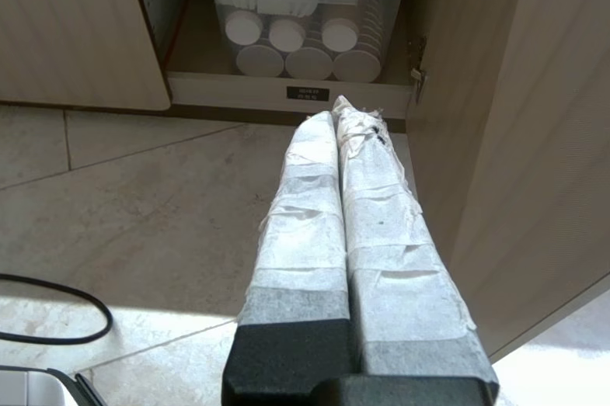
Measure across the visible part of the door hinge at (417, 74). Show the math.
Physical size ≈ 10.1 cm
Edge pixels: (416, 38), (418, 103)
Apparent size = √((418 - 416)² + (103 - 38)²) = 65 px
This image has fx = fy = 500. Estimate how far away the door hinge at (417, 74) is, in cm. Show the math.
Distance from the camera = focal length · physical size / apparent size = 500 · 10.1 / 65 = 77.7 cm
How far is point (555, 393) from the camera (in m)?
0.667
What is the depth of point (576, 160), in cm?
34.6
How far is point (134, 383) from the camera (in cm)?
67.4
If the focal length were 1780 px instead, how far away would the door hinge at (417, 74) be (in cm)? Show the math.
Distance from the camera = focal length · physical size / apparent size = 1780 · 10.1 / 65 = 276.6 cm
